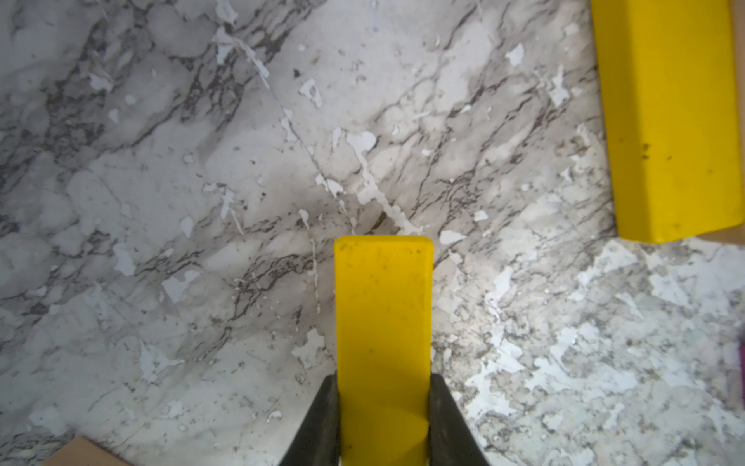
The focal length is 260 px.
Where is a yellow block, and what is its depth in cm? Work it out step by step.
Position in the image: (384, 266)
Opposite edges: (337, 350), (429, 350)
Span in the image = 429 - 337 = 92 px
True span ≈ 2.7 cm
Depth = focal length · true span / span in the image = 260 · 2.7 / 92 = 7.6 cm
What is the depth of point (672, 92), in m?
0.08
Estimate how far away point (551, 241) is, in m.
0.10
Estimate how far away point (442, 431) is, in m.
0.07
